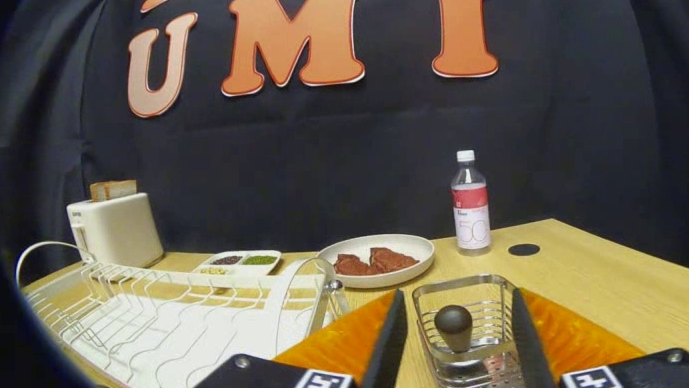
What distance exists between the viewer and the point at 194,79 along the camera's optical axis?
2.386ft

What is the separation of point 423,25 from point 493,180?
1.421 feet

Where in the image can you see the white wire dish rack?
(147, 317)

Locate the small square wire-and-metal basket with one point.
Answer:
(474, 377)

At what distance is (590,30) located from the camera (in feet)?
1.74

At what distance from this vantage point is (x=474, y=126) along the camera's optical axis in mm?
641

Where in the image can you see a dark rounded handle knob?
[455,323]

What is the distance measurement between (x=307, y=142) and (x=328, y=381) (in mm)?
653

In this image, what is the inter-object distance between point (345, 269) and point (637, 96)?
788 mm

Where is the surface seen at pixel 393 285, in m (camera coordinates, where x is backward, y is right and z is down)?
(-0.419, 0.058, 0.140)

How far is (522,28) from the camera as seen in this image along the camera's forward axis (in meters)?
0.59

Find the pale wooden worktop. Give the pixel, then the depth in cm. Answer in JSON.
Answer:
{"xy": [686, 308], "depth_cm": 15.7}

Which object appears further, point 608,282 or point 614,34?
point 614,34

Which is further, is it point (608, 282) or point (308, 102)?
point (308, 102)

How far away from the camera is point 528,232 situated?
55.3cm

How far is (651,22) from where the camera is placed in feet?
1.43

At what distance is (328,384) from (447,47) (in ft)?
2.39

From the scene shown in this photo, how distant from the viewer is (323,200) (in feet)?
2.33

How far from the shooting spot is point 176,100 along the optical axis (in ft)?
2.44

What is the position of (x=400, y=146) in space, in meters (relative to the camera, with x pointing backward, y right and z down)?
(-0.671, 0.115, -0.113)
